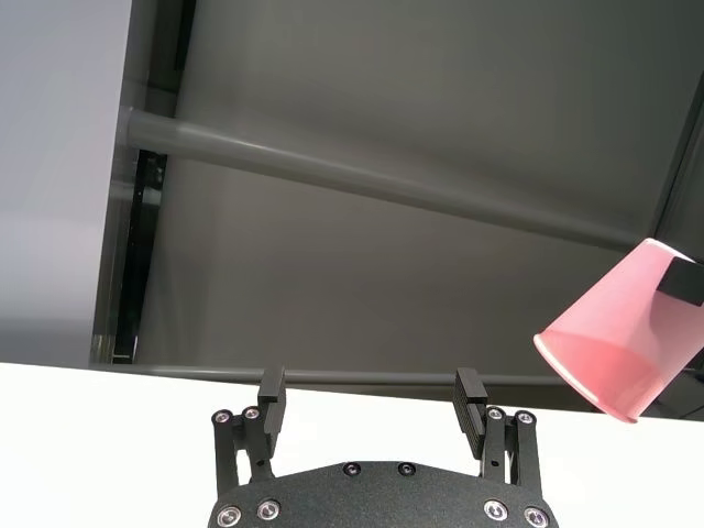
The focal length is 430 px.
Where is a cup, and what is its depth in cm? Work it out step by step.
Pixel: (622, 340)
Edges: (575, 389), (693, 261)
Apparent size = √((693 − 575)² + (389 − 261)²) = 174 px
Actual size ≈ 8.1 cm
Depth = focal length × actual size ÷ apparent size = 430 × 8.1 ÷ 174 = 20.0 cm
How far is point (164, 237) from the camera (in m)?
0.791
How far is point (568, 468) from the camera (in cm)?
41.2
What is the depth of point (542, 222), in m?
0.812
